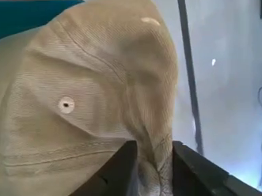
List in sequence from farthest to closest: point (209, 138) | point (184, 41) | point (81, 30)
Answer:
point (209, 138) > point (184, 41) > point (81, 30)

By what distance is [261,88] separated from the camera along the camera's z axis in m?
2.440

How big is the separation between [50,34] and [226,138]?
219.7cm

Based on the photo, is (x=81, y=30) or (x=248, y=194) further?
(x=81, y=30)

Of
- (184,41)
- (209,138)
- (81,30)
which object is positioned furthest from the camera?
(209,138)

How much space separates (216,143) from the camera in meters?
2.017

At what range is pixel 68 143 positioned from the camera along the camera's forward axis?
121 millimetres

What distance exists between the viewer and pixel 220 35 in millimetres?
1978

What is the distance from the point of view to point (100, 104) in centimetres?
11.6

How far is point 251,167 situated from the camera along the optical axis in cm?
240.6

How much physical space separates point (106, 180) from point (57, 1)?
16.6 centimetres

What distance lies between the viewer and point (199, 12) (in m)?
1.804

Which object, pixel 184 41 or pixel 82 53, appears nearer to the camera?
pixel 82 53

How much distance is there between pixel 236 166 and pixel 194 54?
44.07 inches

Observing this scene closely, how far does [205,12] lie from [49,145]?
1915 millimetres

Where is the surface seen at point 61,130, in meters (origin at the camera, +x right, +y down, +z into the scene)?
(-0.033, 0.015, 0.119)

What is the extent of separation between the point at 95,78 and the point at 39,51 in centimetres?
2.6

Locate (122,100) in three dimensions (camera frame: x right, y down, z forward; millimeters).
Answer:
(-4, 1, 115)

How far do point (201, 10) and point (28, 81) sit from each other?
6.173ft

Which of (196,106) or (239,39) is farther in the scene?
(239,39)

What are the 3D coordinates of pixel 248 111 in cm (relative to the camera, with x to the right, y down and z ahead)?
(104.3, 12.5, 230.5)

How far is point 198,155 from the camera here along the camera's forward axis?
3.41 inches

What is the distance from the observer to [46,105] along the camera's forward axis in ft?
0.375
